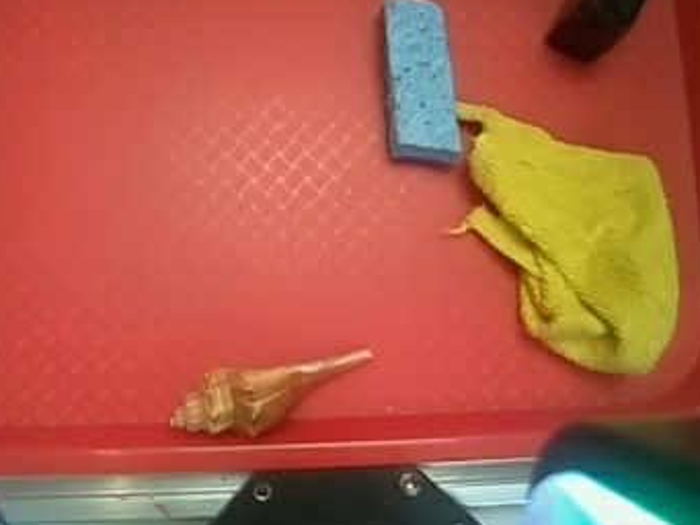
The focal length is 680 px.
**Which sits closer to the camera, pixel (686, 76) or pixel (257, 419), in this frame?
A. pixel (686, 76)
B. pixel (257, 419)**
B

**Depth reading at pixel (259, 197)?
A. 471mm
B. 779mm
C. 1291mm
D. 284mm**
D

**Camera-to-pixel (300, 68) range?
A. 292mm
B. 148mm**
A

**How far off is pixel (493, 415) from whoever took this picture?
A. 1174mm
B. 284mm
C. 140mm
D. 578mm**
B

